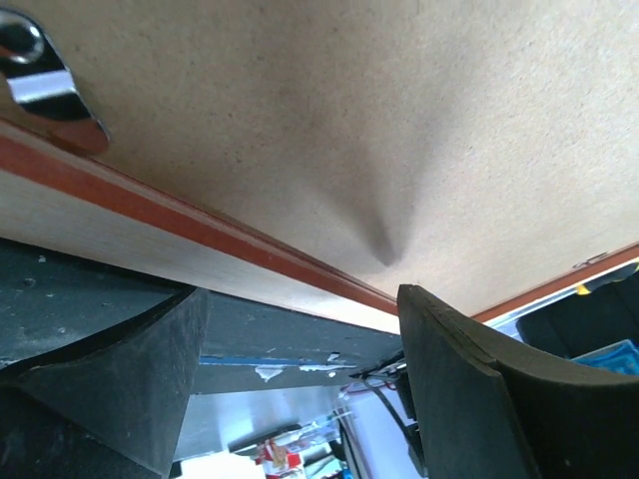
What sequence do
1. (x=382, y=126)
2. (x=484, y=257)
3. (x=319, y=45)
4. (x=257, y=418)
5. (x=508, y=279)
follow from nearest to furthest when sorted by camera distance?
(x=319, y=45), (x=382, y=126), (x=484, y=257), (x=508, y=279), (x=257, y=418)

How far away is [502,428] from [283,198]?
7.0cm

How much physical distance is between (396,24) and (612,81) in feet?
0.213

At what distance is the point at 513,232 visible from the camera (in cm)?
16.8

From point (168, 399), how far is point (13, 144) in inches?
2.61

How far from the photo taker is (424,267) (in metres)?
0.175

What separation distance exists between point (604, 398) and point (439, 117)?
2.56 inches

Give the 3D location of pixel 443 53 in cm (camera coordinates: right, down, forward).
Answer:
(2.3, -3.6, 7.2)

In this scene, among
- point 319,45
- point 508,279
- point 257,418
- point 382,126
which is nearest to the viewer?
point 319,45

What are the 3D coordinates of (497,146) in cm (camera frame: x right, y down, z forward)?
(4.7, -2.7, 10.5)

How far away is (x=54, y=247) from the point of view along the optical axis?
0.299ft

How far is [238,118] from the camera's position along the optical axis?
0.246ft

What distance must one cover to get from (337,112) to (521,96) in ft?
0.145

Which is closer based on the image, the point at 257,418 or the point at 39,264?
the point at 39,264

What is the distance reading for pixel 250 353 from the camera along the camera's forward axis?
24.1cm

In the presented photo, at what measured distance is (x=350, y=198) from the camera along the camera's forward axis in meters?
0.109

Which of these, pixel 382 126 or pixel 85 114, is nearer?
pixel 85 114

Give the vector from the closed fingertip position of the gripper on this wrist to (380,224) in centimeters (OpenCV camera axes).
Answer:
(2.5, -2.5, -2.2)

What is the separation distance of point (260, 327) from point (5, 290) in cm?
11.7

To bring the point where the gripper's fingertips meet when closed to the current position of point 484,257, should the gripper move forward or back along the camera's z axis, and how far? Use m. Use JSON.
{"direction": "forward", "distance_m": 0.038}

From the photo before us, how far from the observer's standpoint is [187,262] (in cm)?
11.2

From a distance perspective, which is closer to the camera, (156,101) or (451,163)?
(156,101)

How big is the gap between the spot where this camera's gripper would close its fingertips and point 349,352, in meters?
0.201

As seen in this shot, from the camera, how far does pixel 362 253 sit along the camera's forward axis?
14.4cm

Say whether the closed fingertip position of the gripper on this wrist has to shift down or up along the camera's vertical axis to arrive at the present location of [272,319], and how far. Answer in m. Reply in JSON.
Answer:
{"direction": "down", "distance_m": 0.020}

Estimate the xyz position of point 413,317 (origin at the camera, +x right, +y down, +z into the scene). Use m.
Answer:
(0.027, 0.021, 0.113)

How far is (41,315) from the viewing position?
4.86 inches
